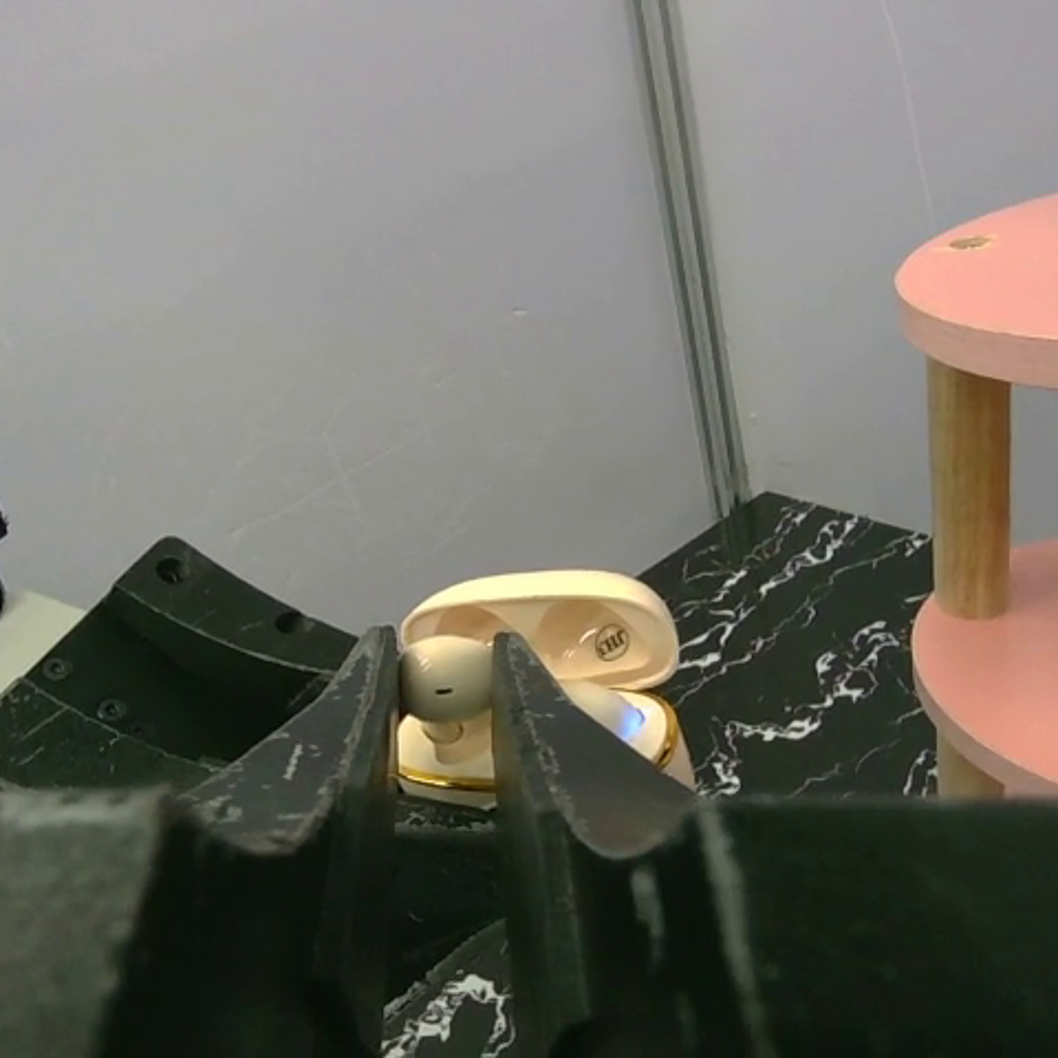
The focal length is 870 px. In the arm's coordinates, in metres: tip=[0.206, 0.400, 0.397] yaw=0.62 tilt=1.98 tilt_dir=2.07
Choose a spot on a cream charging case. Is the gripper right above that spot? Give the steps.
Cream charging case: at (602, 629)
Going straight down, the gripper lands at: (445, 650)
Error right in the image ≈ 0.027 m
Error up in the image ≈ 0.005 m
Image right, in the arm's axes = (cos(yaw), sin(yaw)) = (cos(0.62), sin(0.62)) = (0.814, 0.581)
Image up, in the arm's axes = (-sin(yaw), cos(yaw)) = (-0.581, 0.814)
Move = error right · image right + error up · image up = 0.027 · (0.814, 0.581) + 0.005 · (-0.581, 0.814) = (0.019, 0.020) m
Goal = tip + move = (0.206, 0.400) + (0.019, 0.020) = (0.225, 0.420) m
Distance to move = √(0.019² + 0.020²) = 0.028 m
Lined up (within 0.02 m)? 0.028 ≥ 0.02, so no
